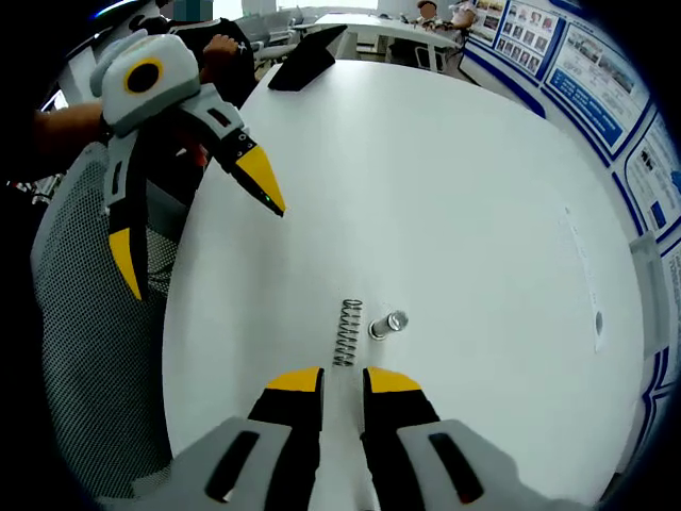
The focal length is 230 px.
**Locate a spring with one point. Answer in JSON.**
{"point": [348, 333]}

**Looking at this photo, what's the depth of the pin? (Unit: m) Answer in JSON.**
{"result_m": 0.114}

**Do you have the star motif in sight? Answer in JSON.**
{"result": false}

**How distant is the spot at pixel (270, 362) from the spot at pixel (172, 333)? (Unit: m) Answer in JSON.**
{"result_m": 0.104}

